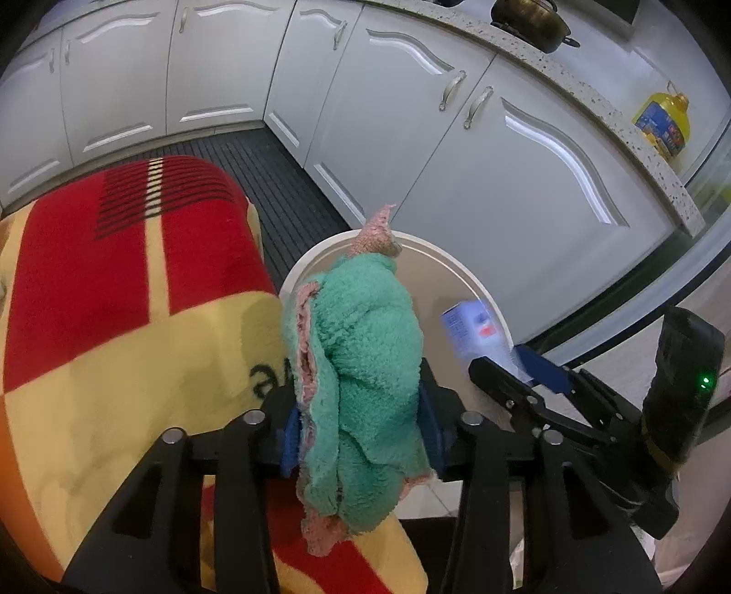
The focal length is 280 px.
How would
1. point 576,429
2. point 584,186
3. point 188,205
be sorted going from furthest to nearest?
point 584,186, point 188,205, point 576,429

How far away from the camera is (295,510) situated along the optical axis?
9.9cm

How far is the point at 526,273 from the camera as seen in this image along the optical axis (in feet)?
1.610

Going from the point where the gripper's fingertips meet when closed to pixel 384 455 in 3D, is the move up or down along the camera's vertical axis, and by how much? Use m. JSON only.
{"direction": "down", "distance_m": 0.020}

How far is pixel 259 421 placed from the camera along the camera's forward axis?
74 mm

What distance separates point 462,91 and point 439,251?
387 mm

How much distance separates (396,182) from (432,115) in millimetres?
205

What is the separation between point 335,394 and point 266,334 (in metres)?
0.067

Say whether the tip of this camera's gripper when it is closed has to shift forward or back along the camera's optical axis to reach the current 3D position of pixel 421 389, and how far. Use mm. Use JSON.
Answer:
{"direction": "back", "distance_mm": 36}

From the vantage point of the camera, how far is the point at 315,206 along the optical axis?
0.935m

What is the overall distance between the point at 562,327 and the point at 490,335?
43.2 centimetres

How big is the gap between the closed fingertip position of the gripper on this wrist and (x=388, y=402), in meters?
0.041

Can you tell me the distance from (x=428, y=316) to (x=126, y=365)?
36.1 cm

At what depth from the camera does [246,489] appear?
0.163ft

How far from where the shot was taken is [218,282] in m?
0.141

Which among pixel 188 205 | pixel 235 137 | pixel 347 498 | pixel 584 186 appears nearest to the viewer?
pixel 347 498

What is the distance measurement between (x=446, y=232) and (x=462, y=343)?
1.608 feet

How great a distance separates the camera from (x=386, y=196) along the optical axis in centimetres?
71.6

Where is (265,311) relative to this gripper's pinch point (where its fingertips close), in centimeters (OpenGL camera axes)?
(-5.2, 2.8, -1.6)

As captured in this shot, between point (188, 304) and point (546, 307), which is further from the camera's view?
point (546, 307)

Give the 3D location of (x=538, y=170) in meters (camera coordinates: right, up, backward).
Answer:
(0.318, 0.230, -0.391)

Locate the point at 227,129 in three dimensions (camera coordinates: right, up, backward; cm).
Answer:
(-61.6, 77.7, -101.8)

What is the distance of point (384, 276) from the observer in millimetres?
108

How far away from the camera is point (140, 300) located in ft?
0.383

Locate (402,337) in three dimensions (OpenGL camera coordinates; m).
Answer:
(0.015, -0.014, -0.099)

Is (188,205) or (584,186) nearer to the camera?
(188,205)
